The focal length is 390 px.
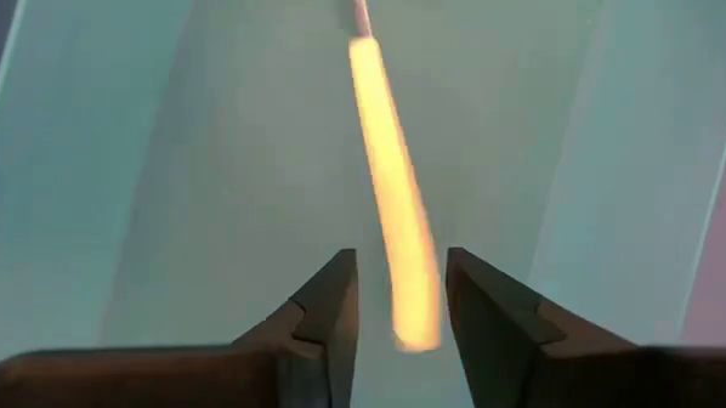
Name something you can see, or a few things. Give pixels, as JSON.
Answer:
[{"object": "yellow utensil", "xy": [393, 209]}]

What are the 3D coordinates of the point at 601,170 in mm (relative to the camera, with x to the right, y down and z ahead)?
(108, -15, 178)

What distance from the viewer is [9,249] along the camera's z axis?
0.155m

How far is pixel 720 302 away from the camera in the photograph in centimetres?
18.4

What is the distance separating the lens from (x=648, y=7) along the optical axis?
0.179 metres

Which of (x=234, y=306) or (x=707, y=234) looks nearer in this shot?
(x=234, y=306)

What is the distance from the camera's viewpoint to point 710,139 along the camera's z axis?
0.604 feet

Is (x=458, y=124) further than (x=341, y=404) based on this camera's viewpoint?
Yes

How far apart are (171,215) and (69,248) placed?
0.138 feet

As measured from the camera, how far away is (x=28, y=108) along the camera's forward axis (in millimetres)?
155

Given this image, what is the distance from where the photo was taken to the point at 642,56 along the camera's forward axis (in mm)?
181

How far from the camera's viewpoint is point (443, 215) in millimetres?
172

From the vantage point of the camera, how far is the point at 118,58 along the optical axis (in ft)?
0.523

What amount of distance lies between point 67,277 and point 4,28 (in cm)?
10.0

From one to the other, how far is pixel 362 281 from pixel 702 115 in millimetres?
175

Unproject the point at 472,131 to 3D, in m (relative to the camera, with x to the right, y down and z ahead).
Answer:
(0.048, -0.032, 0.174)

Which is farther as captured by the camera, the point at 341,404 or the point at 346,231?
the point at 346,231

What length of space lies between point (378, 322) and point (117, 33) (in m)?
0.160
